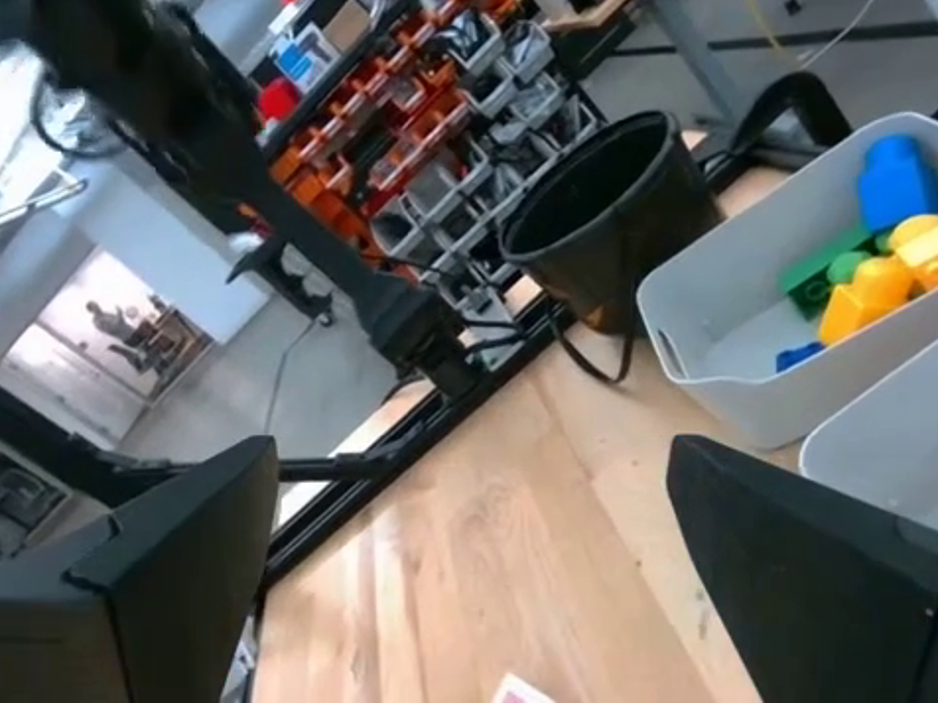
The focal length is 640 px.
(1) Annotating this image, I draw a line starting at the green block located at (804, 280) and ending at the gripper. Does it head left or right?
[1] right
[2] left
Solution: 2
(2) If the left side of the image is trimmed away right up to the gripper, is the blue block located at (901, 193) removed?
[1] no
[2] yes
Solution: 1
